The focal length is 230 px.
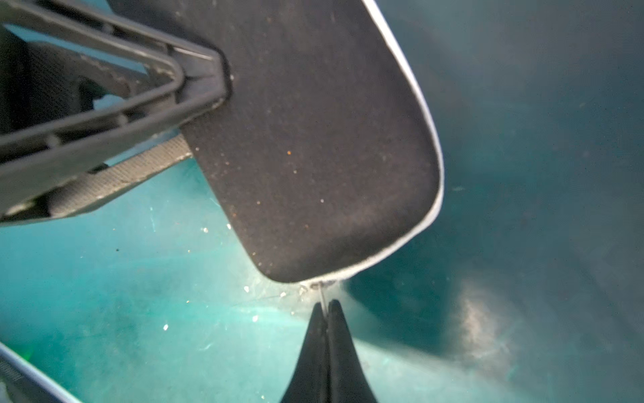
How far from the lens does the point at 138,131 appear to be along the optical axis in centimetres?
7.4

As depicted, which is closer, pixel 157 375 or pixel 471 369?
pixel 471 369

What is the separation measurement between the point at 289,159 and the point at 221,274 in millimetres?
91

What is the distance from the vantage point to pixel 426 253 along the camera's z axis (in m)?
0.102

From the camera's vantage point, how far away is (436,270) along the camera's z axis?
0.332 ft

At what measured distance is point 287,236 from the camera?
9.1 centimetres

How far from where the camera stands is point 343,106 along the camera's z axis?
0.080 m

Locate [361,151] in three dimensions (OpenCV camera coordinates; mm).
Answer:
(15, -15, 81)

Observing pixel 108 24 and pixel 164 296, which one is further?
pixel 164 296

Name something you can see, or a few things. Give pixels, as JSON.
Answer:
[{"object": "thin pull cord", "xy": [322, 295]}]

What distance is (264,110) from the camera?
0.083m

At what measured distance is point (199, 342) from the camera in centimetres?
14.4

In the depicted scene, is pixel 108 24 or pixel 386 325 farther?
pixel 386 325

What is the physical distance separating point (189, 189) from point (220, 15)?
3.66 inches

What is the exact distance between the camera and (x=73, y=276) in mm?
179

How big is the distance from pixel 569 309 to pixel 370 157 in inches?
3.82

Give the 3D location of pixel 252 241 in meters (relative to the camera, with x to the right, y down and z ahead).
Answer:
(-0.029, 0.018, 0.096)

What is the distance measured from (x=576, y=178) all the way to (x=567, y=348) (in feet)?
0.206
